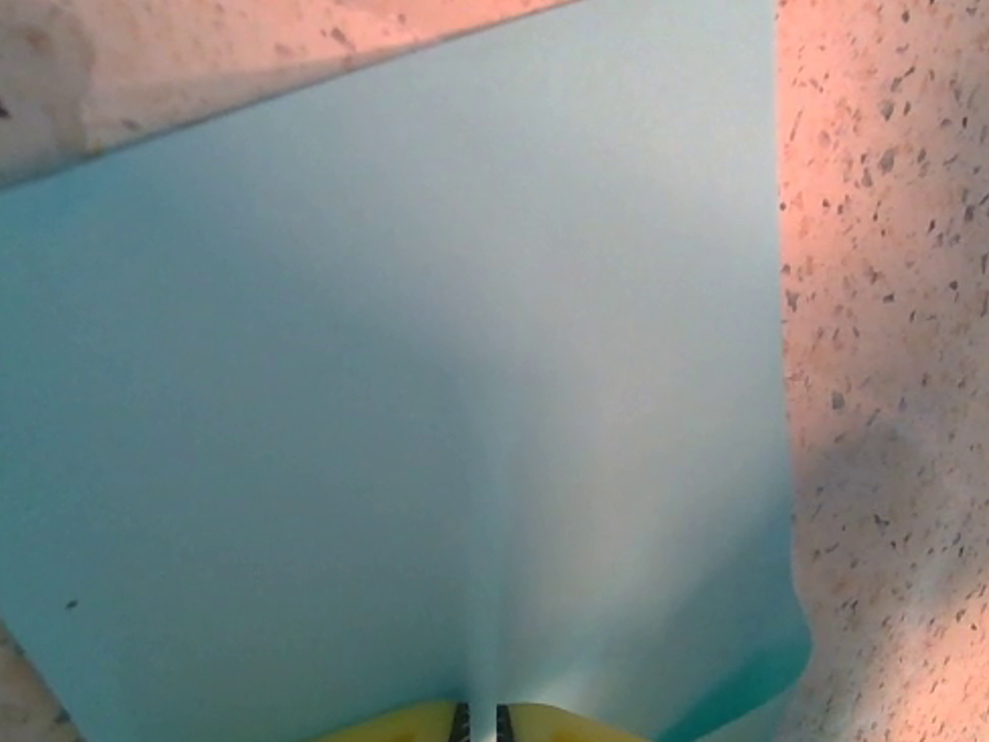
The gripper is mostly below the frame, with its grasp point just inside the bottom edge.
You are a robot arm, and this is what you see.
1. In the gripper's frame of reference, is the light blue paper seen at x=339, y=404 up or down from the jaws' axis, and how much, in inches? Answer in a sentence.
According to the wrist camera, the light blue paper seen at x=339, y=404 sits relative to the claw's center line at 1.7 inches up.
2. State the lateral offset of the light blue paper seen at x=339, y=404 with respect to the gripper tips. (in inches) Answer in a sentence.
Centering the tool tip on the light blue paper seen at x=339, y=404 calls for a sideways translation of 0.5 inches left.
